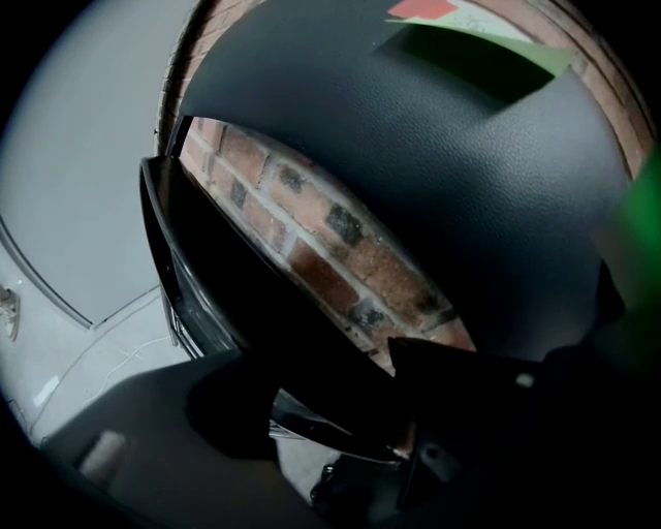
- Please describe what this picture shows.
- The picture is a wide-angle, close-up view of a dark, leather-textured panel and a black frame in front of brickwork, with a green and red item at the top and a pale floor at the lower left.
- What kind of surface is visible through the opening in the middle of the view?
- A surface of reddish-brown bricks with pale mortar is visible through the opening.
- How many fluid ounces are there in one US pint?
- 16 fluid ounces
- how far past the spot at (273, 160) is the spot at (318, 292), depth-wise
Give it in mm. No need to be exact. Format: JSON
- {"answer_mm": 50}
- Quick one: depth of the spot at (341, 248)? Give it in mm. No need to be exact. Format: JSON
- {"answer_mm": 156}
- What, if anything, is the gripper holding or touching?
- It is unclear from this view.
